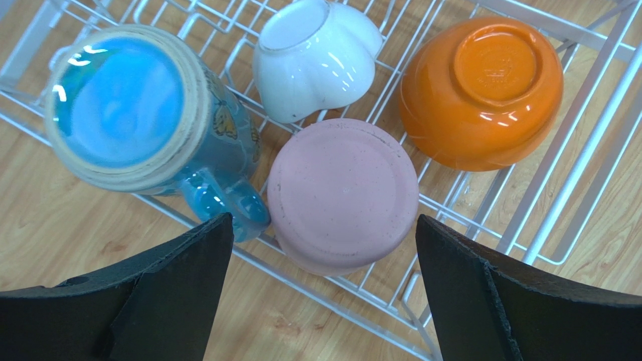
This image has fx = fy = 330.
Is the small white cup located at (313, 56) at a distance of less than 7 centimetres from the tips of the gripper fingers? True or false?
False
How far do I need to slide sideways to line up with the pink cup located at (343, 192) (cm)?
That's 0.8 centimetres to the right.
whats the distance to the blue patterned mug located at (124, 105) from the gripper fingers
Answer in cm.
Estimated at 11.2 centimetres.
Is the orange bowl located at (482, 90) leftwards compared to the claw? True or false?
False
